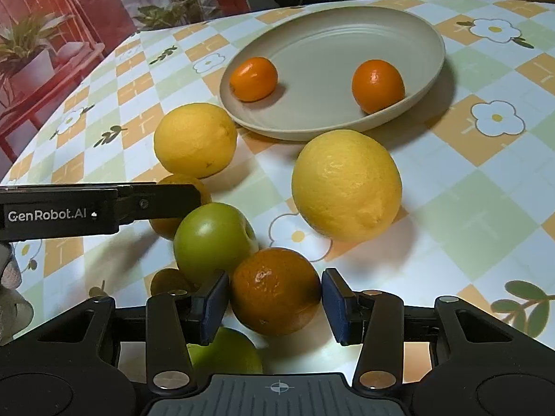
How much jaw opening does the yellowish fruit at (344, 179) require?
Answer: 57 millimetres
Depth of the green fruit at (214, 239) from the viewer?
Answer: 152 millimetres
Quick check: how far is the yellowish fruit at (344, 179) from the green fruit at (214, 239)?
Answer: 64 millimetres
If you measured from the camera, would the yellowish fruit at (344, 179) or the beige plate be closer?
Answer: The yellowish fruit
